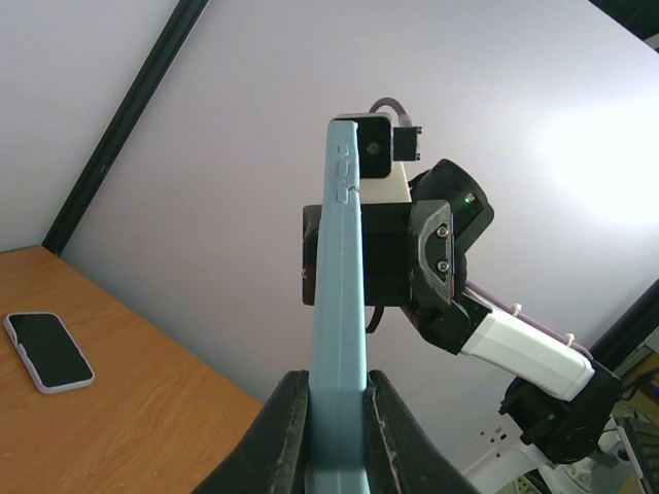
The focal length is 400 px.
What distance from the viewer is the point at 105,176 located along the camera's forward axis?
2.662ft

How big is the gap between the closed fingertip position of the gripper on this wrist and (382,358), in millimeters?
756

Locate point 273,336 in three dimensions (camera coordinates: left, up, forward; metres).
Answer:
(0.110, -0.182, 0.836)

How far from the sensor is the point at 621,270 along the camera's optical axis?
0.74 m

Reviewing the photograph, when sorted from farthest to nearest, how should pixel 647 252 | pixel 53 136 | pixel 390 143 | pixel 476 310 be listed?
pixel 647 252
pixel 53 136
pixel 476 310
pixel 390 143

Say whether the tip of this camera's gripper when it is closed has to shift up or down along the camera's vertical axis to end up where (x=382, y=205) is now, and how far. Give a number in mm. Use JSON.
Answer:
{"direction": "up", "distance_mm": 63}

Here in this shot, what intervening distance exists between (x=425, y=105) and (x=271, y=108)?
0.29m

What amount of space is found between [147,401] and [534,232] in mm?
733

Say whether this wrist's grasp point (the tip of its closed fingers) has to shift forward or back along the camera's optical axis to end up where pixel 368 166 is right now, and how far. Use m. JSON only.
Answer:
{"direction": "forward", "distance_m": 0.179}

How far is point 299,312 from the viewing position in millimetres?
824

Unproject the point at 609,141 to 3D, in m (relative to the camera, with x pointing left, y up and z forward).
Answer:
(-0.502, 0.189, 0.707)

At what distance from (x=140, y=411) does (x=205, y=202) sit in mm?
396

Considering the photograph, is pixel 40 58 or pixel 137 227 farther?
pixel 137 227

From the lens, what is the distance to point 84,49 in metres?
0.61

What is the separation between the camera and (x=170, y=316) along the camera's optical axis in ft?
2.78

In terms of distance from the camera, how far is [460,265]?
0.36 meters

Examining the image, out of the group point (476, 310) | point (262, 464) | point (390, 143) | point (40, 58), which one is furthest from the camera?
point (40, 58)

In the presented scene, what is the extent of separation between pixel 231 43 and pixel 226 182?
0.850ft

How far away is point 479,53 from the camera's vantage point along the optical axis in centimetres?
70.7

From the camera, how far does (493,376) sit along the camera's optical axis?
2.619ft

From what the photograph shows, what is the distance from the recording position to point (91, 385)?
0.59 metres

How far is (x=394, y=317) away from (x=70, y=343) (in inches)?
22.12

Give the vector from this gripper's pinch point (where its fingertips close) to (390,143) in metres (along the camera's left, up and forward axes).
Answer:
(-0.042, 0.104, 0.173)

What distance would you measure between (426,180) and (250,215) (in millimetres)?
507

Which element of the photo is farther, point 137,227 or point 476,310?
point 137,227

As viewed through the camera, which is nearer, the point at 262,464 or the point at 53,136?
the point at 262,464

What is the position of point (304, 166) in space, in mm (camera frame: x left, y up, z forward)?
(42, 157, 774)
